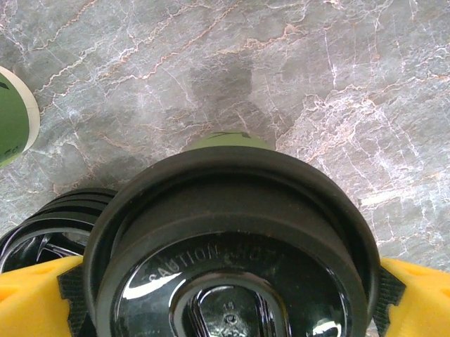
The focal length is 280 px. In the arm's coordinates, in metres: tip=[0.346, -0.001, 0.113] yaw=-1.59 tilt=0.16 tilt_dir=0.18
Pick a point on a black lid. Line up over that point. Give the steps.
Black lid: at (233, 260)
Spot straight below the gripper: (228, 269)
Gap right in the picture ≈ 0.002 m
Gap up in the picture ≈ 0.020 m
Picture right, in the arm's axes = (cos(yaw), sin(yaw)) = (cos(-1.59), sin(-1.59)) = (-0.019, -1.000)
Picture up, in the arm's axes = (-sin(yaw), cos(yaw)) = (1.000, -0.019)
Move = gap right · picture right + gap up · picture up = 0.002 · (-0.019, -1.000) + 0.020 · (1.000, -0.019) = (0.020, -0.002) m
Goal = tip + move = (0.346, -0.001) + (0.020, -0.002) = (0.366, -0.003) m
Length of the move = √(0.020² + (-0.002)²) = 0.02010 m
Already lined up (within 0.02 m)? 0.02010 ≥ 0.02, so no
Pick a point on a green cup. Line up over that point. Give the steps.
Green cup: at (15, 116)
Spot straight below the gripper: (228, 269)
Gap right in the picture ≈ -0.121 m
Gap up in the picture ≈ 0.043 m
Picture right, in the arm's axes = (cos(yaw), sin(yaw)) = (cos(-1.59), sin(-1.59)) = (-0.019, -1.000)
Picture up, in the arm's axes = (-sin(yaw), cos(yaw)) = (1.000, -0.019)
Move = gap right · picture right + gap up · picture up = -0.121 · (-0.019, -1.000) + 0.043 · (1.000, -0.019) = (0.045, 0.120) m
Goal = tip + move = (0.346, -0.001) + (0.045, 0.120) = (0.391, 0.119) m
Length of the move = √(0.045² + 0.120²) = 0.128 m
Already lined up (within 0.02 m)? 0.128 ≥ 0.02, so no
